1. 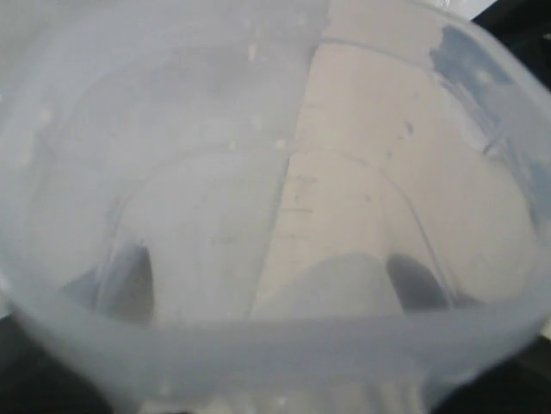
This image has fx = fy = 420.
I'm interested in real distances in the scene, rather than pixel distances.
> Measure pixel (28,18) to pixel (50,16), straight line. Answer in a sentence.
The distance of pixel (28,18) from pixel (50,16) is about 0.020 meters.
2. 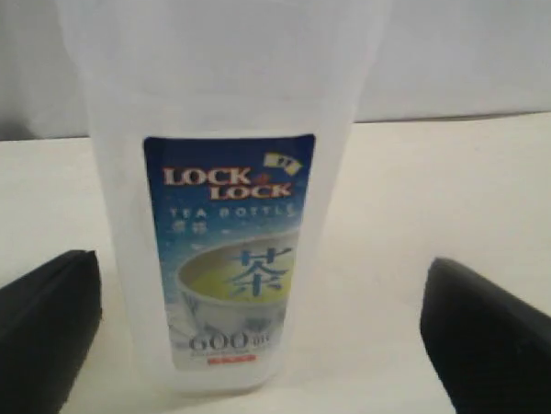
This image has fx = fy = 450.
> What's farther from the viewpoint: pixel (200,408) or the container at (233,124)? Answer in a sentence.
Given pixel (200,408) and the container at (233,124), the farther one from the lens is pixel (200,408).
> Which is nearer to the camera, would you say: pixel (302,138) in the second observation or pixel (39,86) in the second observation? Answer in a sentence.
Between pixel (302,138) in the second observation and pixel (39,86) in the second observation, the one that comes first in depth is pixel (302,138) in the second observation.
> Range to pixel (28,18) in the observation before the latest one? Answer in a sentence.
Pixel (28,18) in the observation before the latest one is at a depth of 0.402 meters.
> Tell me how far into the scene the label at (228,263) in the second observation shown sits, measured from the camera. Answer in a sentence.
The estimated depth of the label at (228,263) in the second observation shown from the camera is 0.124 meters.
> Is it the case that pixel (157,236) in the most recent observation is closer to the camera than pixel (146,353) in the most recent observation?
yes
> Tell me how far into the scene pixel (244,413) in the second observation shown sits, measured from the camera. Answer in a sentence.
Pixel (244,413) in the second observation shown sits 0.172 meters from the camera.
